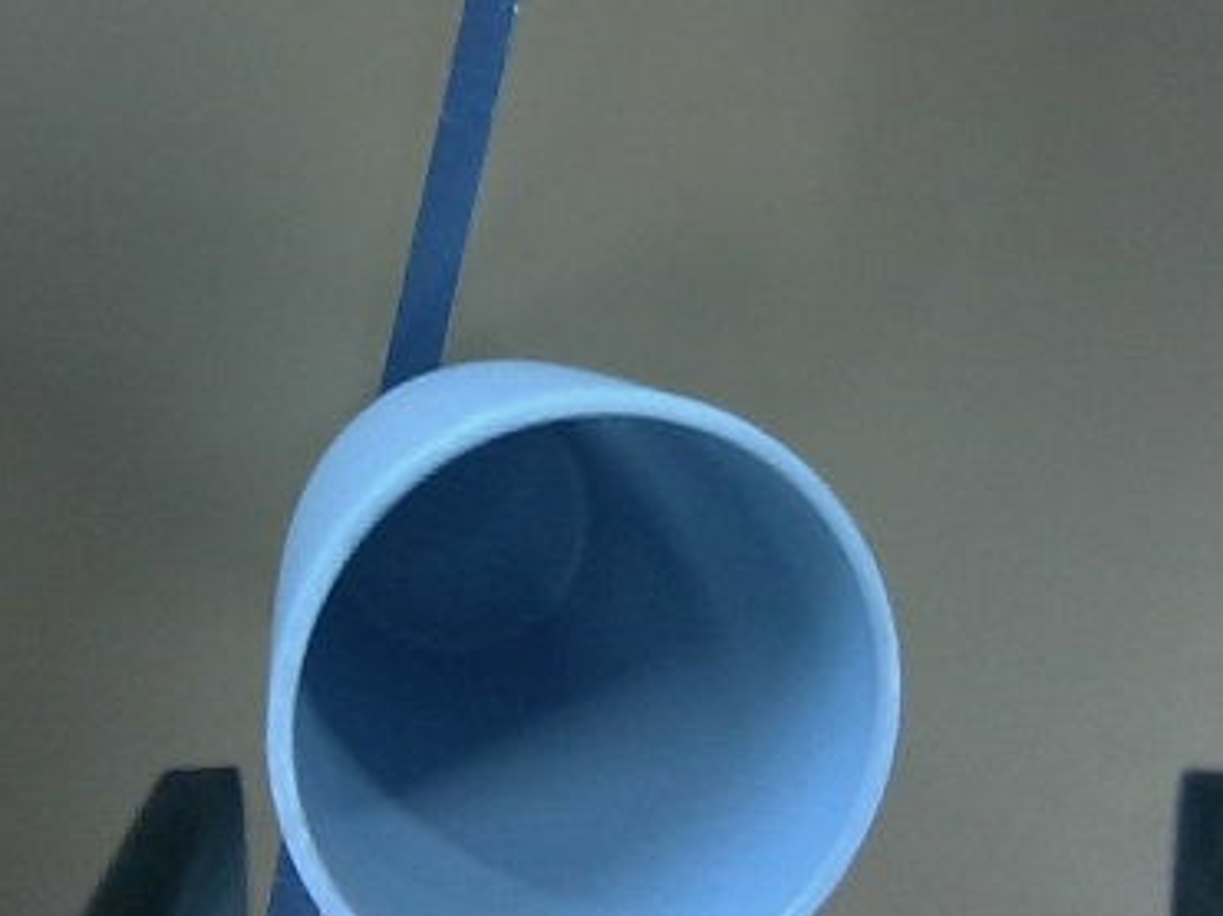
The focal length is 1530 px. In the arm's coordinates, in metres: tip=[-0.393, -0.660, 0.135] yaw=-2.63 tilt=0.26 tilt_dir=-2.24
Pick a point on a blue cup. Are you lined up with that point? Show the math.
Blue cup: at (588, 657)
Spot straight below the gripper: (485, 561)
Error right in the image ≈ 0.014 m
Error up in the image ≈ -0.014 m
Image right, in the arm's axes = (cos(yaw), sin(yaw)) = (cos(-2.63), sin(-2.63)) = (-0.872, -0.490)
Image up, in the arm's axes = (-sin(yaw), cos(yaw)) = (0.490, -0.872)
Move = error right * image right + error up * image up = 0.014 * (-0.872, -0.490) + (-0.014) * (0.490, -0.872) = (-0.019, 0.005) m
New position = tip + move = (-0.393, -0.660) + (-0.019, 0.005) = (-0.412, -0.655) m
Length of the move = sqrt((-0.019)^2 + 0.005^2) = 0.01965 m
Lined up (within 0.02 m)? 0.01965 < 0.02, so yes
